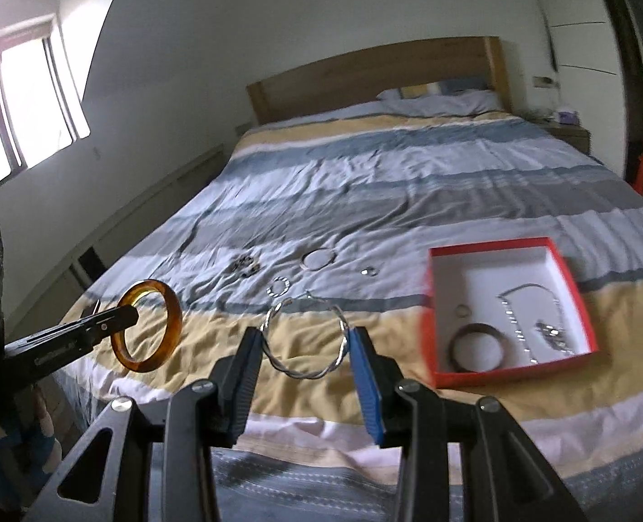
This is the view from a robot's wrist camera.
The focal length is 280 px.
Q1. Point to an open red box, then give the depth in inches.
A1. (513, 318), 11.6 in

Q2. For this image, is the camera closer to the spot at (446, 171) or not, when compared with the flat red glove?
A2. I can't find the flat red glove in this picture.

